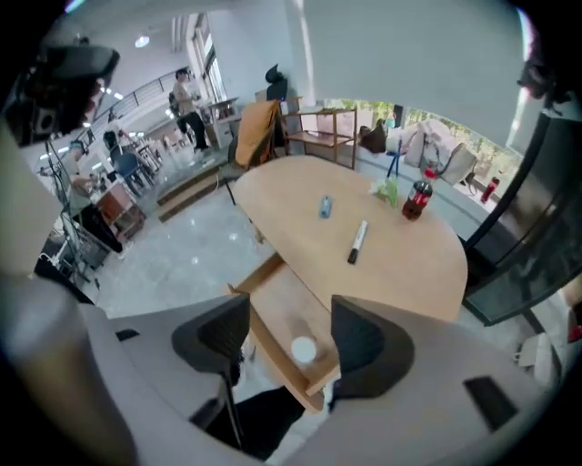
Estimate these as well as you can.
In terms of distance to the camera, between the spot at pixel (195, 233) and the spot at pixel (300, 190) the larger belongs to the spot at pixel (195, 233).
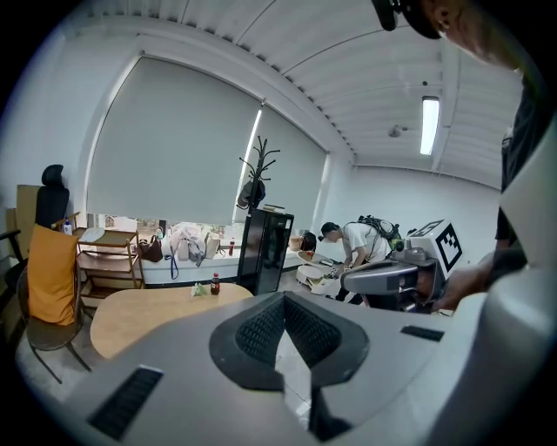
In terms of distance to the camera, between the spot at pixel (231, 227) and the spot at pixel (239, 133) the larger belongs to the spot at pixel (231, 227).
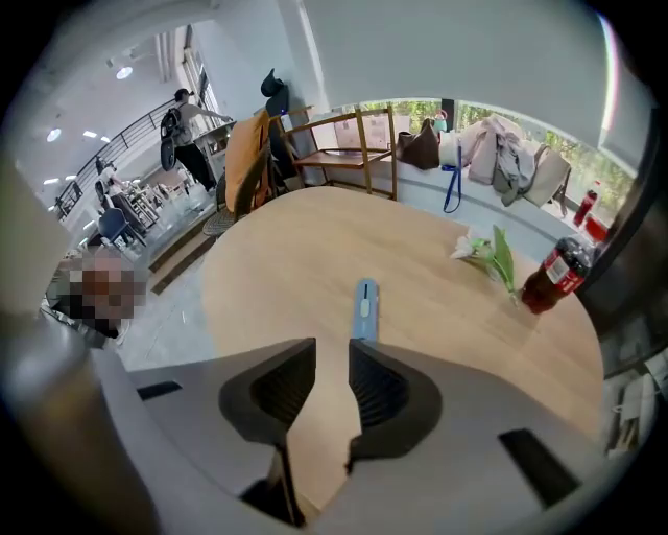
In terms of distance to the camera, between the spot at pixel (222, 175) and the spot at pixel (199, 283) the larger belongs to the spot at pixel (222, 175).
